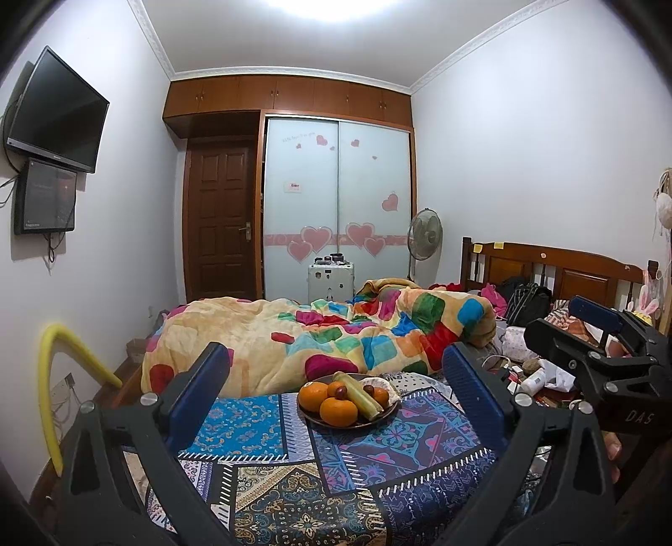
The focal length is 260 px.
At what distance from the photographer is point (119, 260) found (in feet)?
4.343

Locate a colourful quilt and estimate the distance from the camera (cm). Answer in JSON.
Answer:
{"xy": [336, 332], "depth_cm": 93.5}

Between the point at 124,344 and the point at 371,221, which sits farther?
the point at 371,221

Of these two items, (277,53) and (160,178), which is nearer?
(277,53)

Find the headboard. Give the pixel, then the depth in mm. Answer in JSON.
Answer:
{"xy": [558, 269], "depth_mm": 1028}

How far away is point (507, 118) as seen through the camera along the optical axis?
4.029 feet

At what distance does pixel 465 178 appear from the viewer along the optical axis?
1.768 metres

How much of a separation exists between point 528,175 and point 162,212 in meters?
3.075

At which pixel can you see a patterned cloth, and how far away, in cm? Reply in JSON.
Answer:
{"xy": [294, 475], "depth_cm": 27.7}

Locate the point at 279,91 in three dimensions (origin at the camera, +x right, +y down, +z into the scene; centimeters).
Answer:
(-55.3, -171.9, 200.1)

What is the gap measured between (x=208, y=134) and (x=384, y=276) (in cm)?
251.2

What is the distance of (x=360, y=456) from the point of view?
12.49 inches

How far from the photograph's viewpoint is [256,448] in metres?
0.329

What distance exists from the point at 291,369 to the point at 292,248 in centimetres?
172.4

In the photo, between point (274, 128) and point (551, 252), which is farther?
point (274, 128)

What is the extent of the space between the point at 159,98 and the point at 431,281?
3140mm

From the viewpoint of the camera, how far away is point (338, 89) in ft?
7.015

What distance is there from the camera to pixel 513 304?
1.114 m

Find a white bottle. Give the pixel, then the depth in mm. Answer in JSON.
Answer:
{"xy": [535, 381], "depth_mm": 624}

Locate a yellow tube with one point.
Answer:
[46, 399]

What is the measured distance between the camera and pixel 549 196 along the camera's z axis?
3.437 feet

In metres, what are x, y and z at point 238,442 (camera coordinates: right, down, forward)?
(-0.163, 0.285, 0.336)
